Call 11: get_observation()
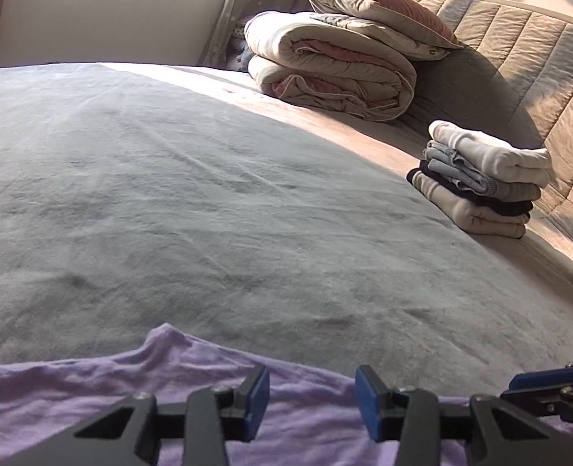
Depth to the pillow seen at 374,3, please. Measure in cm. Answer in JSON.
{"value_cm": 91.6}
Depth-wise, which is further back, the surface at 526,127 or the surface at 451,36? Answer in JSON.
{"value": "surface at 451,36"}
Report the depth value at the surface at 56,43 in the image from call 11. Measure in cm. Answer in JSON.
{"value_cm": 174.3}
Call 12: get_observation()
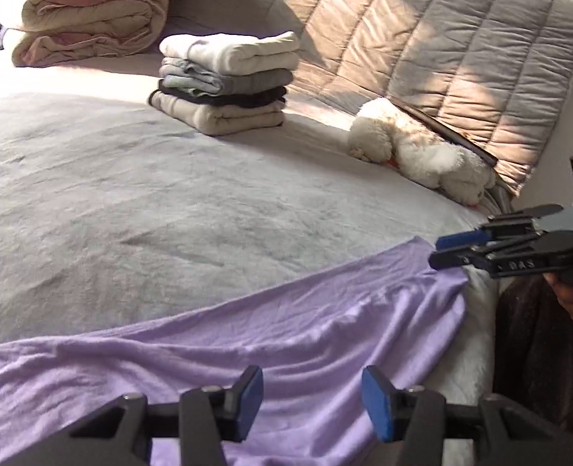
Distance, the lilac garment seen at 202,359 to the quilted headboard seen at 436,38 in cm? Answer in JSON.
{"value_cm": 88.1}
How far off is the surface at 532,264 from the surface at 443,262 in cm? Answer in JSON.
{"value_cm": 9.7}
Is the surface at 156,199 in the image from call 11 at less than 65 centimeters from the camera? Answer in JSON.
{"value": true}
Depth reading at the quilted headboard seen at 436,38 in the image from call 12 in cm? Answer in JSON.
{"value_cm": 73.6}
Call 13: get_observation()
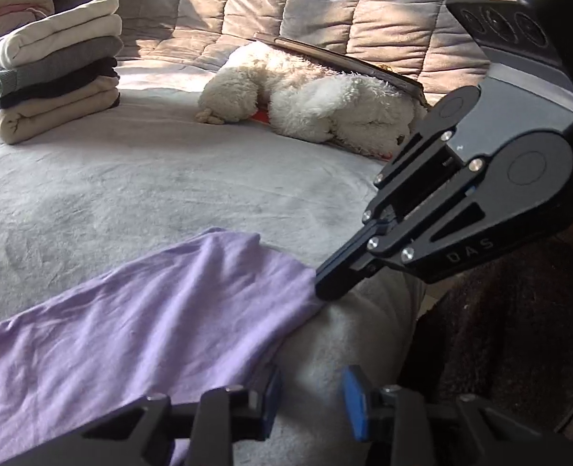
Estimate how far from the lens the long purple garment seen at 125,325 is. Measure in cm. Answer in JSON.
{"value_cm": 16.2}
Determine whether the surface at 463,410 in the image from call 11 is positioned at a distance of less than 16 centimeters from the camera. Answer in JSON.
{"value": true}
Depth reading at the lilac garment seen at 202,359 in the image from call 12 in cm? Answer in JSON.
{"value_cm": 20.5}
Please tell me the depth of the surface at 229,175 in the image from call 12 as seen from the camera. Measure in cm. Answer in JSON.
{"value_cm": 42.9}
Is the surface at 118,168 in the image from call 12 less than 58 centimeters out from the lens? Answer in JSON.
{"value": true}
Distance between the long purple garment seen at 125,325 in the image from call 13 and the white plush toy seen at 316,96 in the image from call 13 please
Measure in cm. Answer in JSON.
{"value_cm": 34.6}
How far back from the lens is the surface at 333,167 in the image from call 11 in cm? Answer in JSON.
{"value_cm": 56.4}
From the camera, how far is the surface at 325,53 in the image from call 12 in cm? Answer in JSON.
{"value_cm": 87.2}
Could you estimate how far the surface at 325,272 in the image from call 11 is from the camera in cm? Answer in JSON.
{"value_cm": 30.4}
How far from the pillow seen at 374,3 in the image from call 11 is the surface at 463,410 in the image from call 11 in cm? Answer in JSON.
{"value_cm": 115.0}
